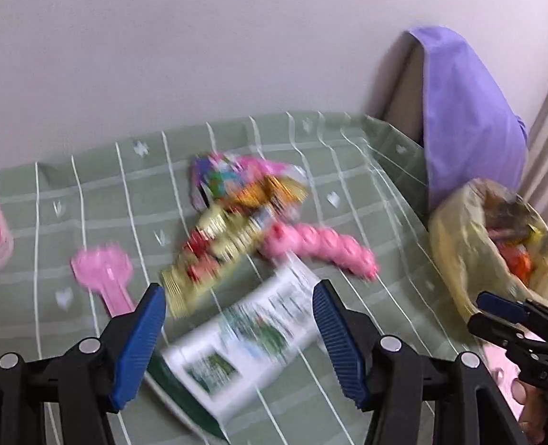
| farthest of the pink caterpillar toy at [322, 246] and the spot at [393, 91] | spot at [393, 91] |
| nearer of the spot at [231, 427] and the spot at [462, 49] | spot at [231, 427] |
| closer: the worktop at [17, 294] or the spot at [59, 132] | worktop at [17, 294] |
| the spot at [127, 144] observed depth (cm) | 26.0 |
